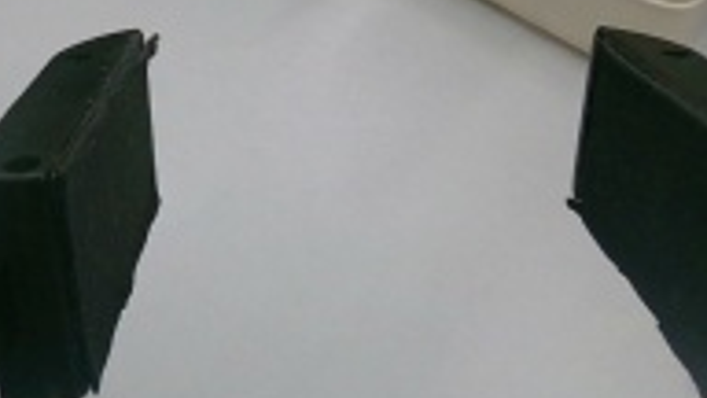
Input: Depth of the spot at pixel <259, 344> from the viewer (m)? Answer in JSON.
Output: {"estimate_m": 0.277}
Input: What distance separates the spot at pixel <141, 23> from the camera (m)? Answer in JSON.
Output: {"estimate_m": 0.379}
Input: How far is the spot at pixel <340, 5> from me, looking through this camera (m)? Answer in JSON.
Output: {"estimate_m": 0.412}
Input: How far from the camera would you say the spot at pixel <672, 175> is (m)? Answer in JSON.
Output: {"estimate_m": 0.091}
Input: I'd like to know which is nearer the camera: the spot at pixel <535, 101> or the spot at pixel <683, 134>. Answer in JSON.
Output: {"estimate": "spot at pixel <683, 134>"}
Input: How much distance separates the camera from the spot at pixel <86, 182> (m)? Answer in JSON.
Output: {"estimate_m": 0.080}
